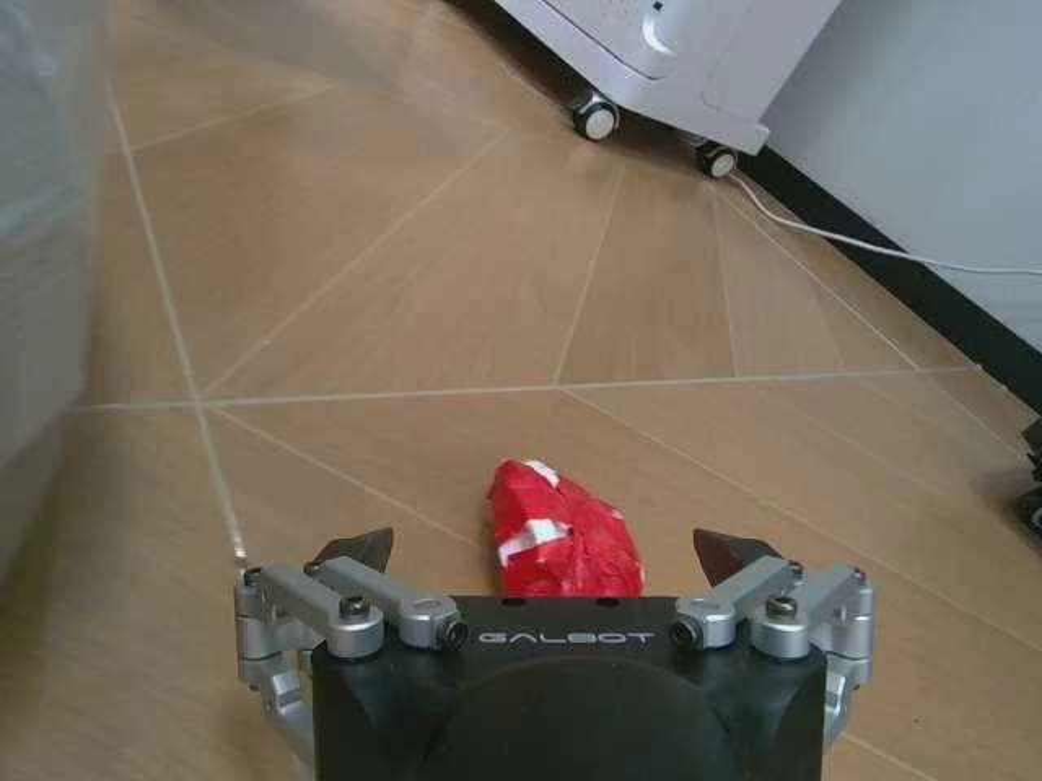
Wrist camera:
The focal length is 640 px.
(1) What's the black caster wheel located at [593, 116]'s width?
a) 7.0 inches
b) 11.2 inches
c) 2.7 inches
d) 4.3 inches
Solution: c) 2.7 inches
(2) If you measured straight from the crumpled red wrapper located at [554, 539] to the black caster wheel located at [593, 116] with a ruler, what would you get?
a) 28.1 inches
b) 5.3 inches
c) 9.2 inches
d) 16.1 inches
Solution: a) 28.1 inches
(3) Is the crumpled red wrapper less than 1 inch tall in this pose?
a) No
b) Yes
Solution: a) No
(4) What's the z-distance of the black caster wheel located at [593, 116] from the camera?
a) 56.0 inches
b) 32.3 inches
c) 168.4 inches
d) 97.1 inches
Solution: b) 32.3 inches
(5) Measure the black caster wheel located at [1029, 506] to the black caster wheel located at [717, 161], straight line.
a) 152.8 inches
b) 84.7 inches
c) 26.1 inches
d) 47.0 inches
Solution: c) 26.1 inches
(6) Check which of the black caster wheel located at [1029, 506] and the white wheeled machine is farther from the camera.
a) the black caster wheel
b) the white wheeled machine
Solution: b) the white wheeled machine
